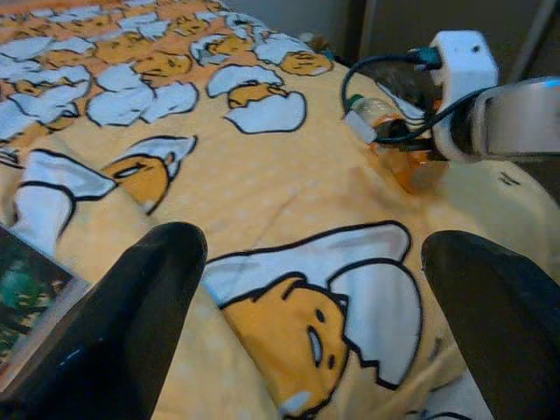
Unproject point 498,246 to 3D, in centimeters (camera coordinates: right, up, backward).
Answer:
(5.2, -0.8, -8.5)

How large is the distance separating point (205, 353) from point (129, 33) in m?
0.855

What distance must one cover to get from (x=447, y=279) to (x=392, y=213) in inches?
12.08

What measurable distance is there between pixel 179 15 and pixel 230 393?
976 millimetres

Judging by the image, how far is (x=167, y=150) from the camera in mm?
472

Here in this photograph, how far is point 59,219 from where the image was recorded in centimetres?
32.3

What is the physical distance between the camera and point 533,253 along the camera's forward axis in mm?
392

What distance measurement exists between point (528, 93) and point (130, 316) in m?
0.271

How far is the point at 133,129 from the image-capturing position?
0.518 m

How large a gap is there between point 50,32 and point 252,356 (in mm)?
959

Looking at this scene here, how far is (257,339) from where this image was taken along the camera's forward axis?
295mm

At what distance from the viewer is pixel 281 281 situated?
0.328m

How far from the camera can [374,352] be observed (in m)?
0.319

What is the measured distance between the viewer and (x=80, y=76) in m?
0.673

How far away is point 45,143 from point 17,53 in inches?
21.74

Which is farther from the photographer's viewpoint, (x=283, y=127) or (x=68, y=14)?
(x=68, y=14)

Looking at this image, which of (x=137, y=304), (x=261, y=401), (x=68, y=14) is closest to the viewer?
(x=137, y=304)

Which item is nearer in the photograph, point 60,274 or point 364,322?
point 60,274

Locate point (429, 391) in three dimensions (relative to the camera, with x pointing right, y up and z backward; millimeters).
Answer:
(149, -183, -362)

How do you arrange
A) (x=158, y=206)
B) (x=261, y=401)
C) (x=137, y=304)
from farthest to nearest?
(x=158, y=206) → (x=261, y=401) → (x=137, y=304)

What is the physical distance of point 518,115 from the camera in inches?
9.51

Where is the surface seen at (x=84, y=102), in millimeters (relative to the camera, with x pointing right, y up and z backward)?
(-329, 180, -590)

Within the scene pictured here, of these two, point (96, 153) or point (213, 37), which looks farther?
point (213, 37)
